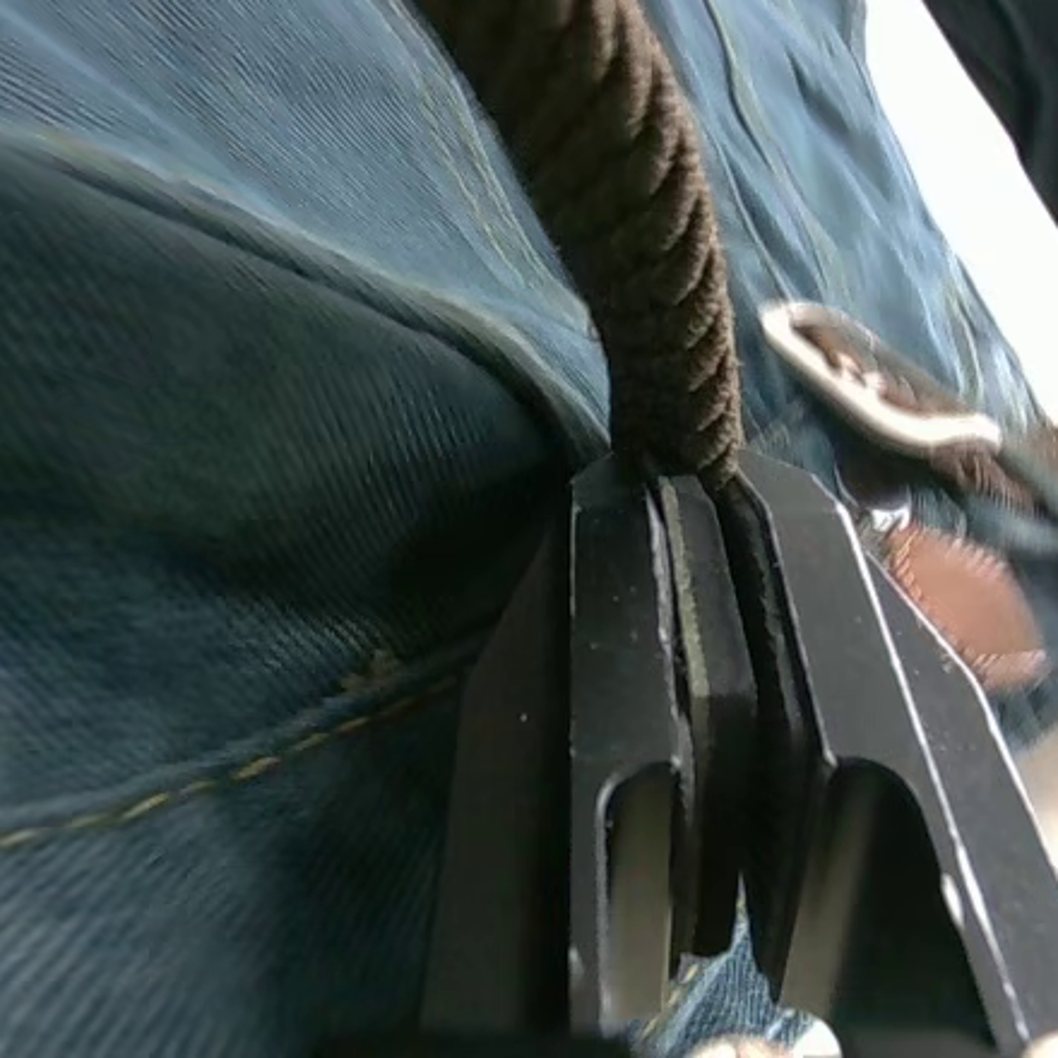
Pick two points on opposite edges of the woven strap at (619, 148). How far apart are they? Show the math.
Real size ≈ 1.3 cm
Opposite edges: (528, 194), (690, 114)
Size in the image = √((690 − 528)² + (194 − 114)²) = 181 px
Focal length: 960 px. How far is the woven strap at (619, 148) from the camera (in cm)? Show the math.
Depth = focal length × real size / size in the image = 960 × 1.3 / 181 = 6.9 cm
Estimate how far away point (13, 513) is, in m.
0.065
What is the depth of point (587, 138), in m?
0.064
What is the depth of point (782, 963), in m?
0.063
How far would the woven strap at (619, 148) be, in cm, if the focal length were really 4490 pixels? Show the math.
Depth = focal length × real size / size in the image = 4490 × 1.3 / 181 = 32.2 cm
